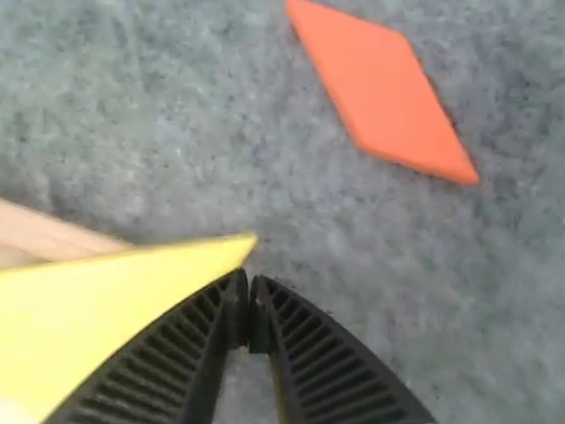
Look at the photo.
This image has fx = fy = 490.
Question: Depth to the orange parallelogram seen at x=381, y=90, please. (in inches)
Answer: around 5.5 in

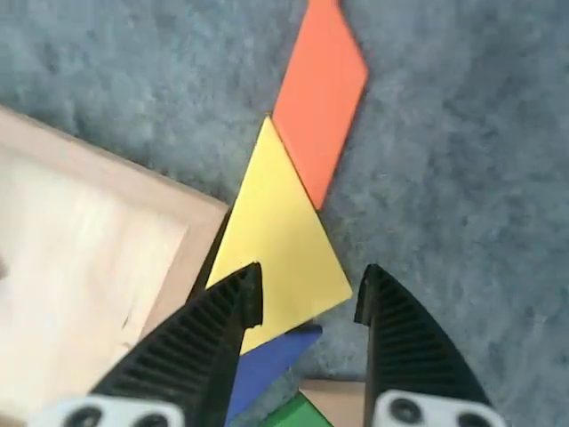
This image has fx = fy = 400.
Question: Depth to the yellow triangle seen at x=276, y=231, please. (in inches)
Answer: around 5.6 in

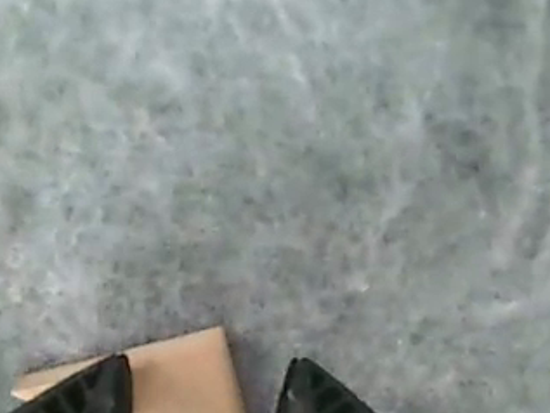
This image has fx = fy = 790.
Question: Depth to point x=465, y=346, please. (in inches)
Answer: around 5.2 in

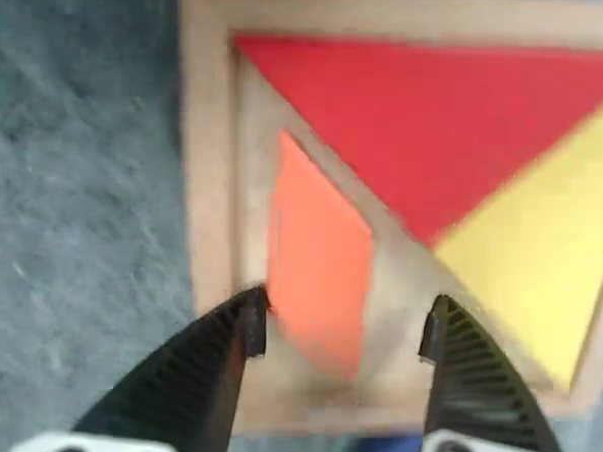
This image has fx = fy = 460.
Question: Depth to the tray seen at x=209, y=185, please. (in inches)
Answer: around 4.3 in

